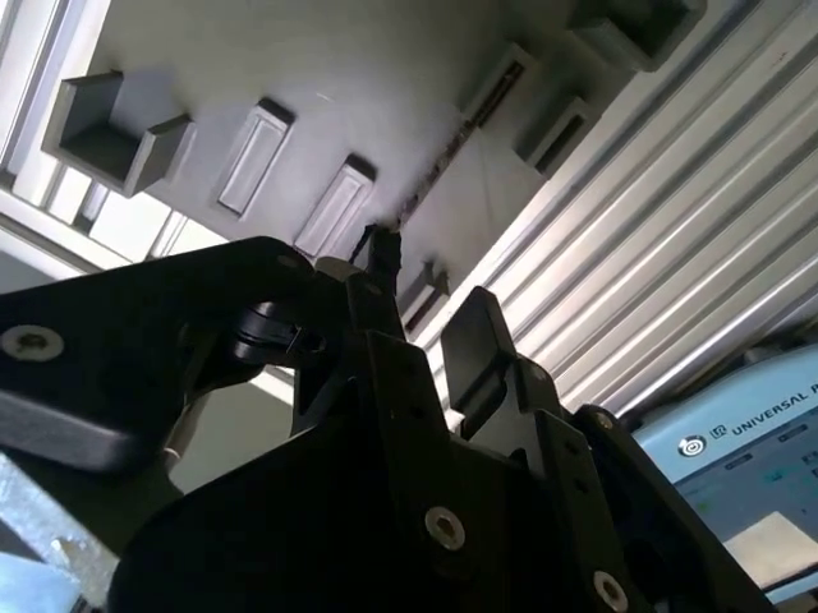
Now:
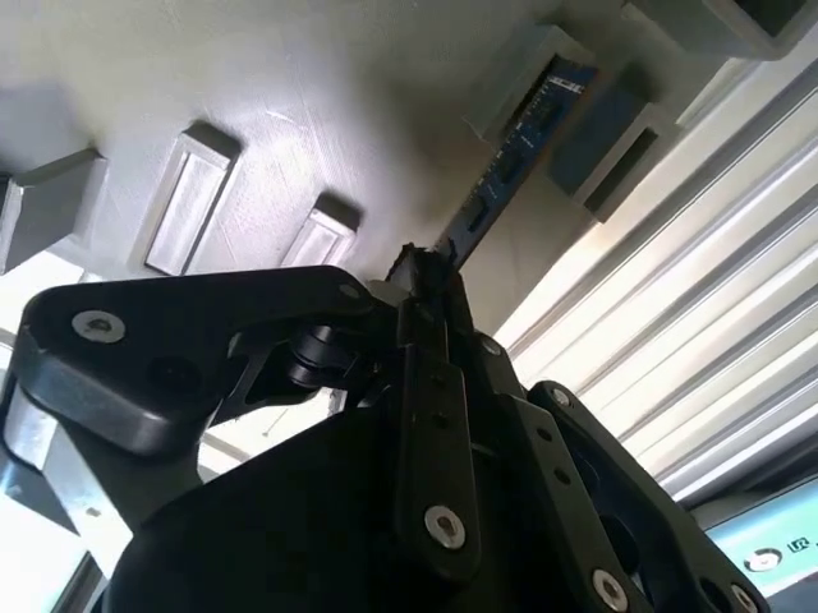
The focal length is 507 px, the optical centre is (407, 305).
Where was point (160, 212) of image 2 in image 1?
[233, 163]
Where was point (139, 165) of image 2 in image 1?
[220, 128]
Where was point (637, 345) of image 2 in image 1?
[580, 282]
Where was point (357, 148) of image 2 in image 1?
[377, 122]
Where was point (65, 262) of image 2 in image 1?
[155, 200]
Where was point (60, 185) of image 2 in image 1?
[170, 139]
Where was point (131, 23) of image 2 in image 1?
[225, 28]
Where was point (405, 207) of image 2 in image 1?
[410, 166]
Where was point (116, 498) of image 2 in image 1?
on the gripper
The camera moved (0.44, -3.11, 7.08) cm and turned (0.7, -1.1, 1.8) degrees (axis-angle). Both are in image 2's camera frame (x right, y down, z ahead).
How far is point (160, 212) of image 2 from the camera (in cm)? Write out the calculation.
Match in image 1: (233, 163)
Lens distortion: small
Corrected for the turn = (233, 163) rotated by (-0.7, 1.1, -1.8) degrees = (240, 176)
Shift in x = 240 - 160 = 80 px
Pixels from centre = 240 - 407 = -167 px
Depth = (focal length * move right - pixels from centre * move ahead) / shift = (507 * 0.44 - (-167) * 7.08) / 80 = (223.08 - (-1182.36)) / 80 = 1405.44 / 80 = 17.6 cm
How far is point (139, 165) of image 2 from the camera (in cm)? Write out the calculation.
Match in image 1: (220, 128)
Lens distortion: small
Corrected for the turn = (220, 128) rotated by (-0.7, 1.1, -1.8) degrees = (226, 142)
Shift in x = 226 - 139 = 87 px
Pixels from centre = 226 - 407 = -181 px
Depth = (focal length * move right - pixels from centre * move ahead) / shift = (507 * 0.44 - (-181) * 7.08) / 87 = (223.08 - (-1281.48)) / 87 = 1504.56 / 87 = 17.3 cm
